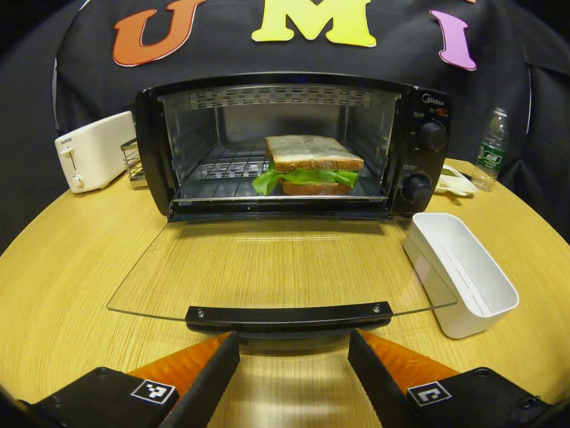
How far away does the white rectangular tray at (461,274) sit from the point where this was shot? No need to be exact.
Somewhere near 0.21 m.
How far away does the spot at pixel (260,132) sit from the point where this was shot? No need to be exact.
Somewhere near 0.46 m.
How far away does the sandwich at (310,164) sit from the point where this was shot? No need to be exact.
Somewhere near 0.27 m.
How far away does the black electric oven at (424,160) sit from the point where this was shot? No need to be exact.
Somewhere near 0.24 m.
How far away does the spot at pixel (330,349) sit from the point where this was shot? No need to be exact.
Somewhere near 0.16 m.
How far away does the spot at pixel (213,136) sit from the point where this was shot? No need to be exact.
Somewhere near 0.42 m.
